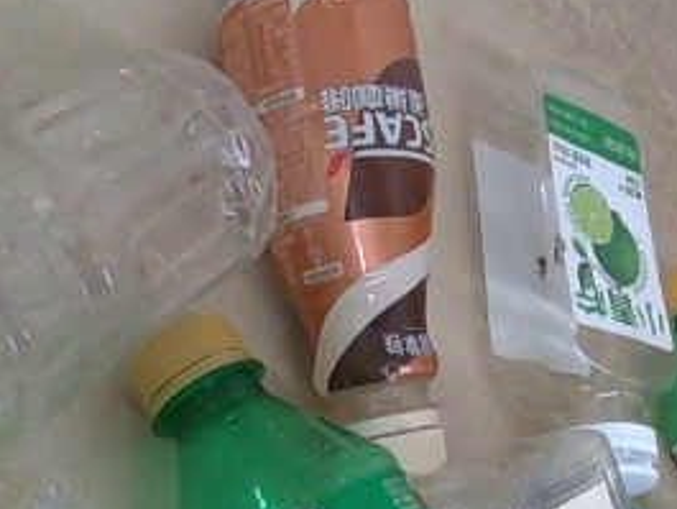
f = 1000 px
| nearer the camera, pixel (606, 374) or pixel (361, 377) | pixel (361, 377) |
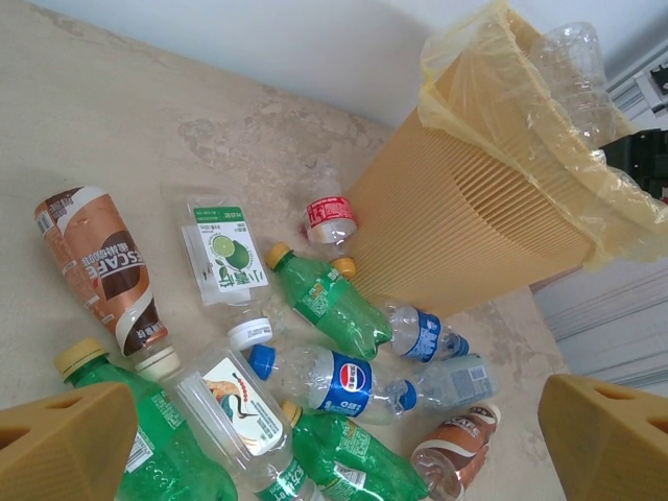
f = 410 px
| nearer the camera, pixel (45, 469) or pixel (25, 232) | pixel (45, 469) |
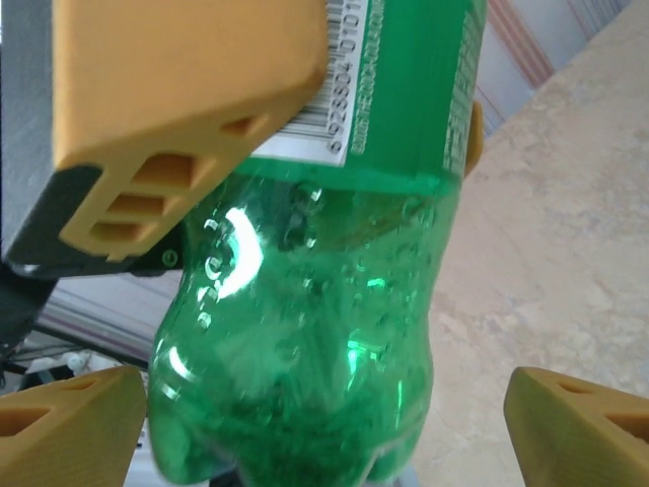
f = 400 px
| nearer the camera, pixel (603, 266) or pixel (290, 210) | pixel (290, 210) |
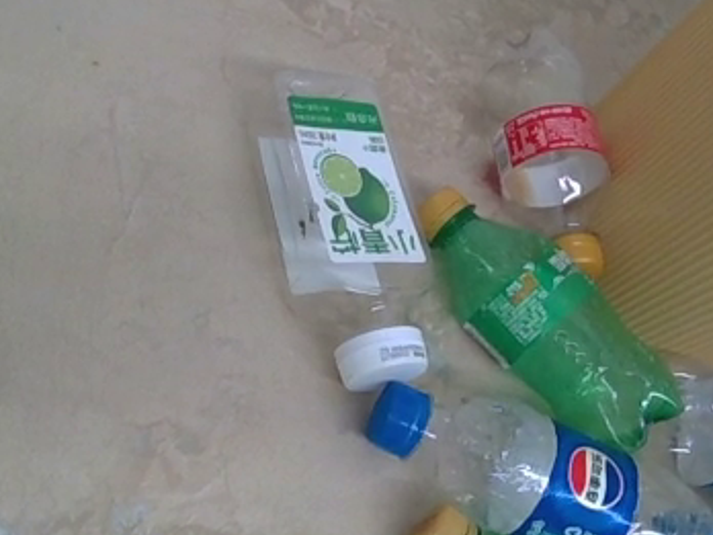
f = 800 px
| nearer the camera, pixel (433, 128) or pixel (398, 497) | pixel (398, 497) |
